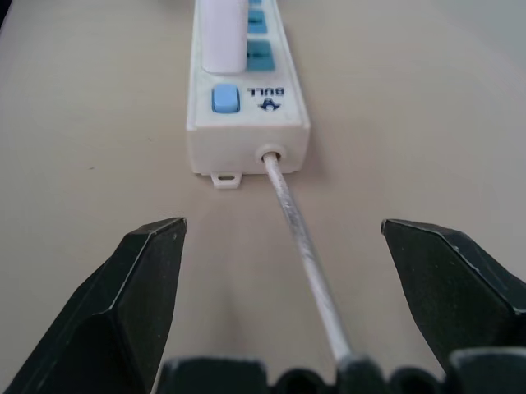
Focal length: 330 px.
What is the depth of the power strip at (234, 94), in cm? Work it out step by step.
Actual span ≈ 5.6 cm
Edges: (189, 94), (301, 94)
Apparent span = 301 − 189 = 112 px
Distance = focal length × actual span / apparent span = 330 × 5.6 / 112 = 16.5 cm
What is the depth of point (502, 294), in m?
0.059
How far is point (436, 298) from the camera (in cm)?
7.5
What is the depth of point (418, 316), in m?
0.083
